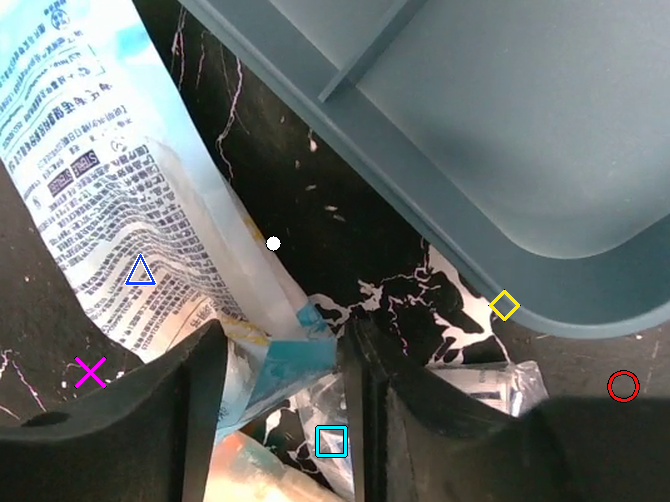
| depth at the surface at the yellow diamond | 10.4 cm |
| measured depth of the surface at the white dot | 14.7 cm |
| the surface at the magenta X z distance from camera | 19.8 cm |
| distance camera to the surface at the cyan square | 17.3 cm |
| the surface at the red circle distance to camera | 13.6 cm |
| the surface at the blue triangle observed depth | 12.8 cm |
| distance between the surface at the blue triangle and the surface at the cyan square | 9.2 cm |
